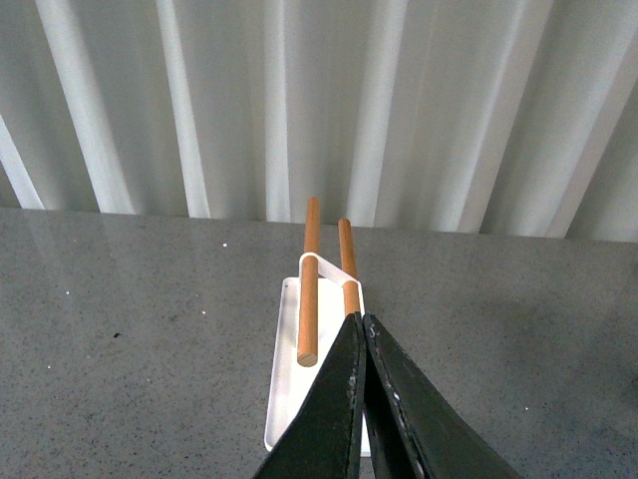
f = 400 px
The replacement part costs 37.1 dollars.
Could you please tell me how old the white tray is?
I'm sorry, but I can't tell the tray's age from the photo.
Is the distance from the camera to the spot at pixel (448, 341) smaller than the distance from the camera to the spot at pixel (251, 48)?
Yes
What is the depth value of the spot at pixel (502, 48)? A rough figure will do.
545 mm
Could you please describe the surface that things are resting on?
They are on a flat, dark grey surface with small specks on it.
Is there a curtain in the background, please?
Yes, there is a pale, pleated curtain in the background.
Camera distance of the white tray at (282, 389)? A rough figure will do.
399 mm
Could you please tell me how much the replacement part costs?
37.1 dollars.
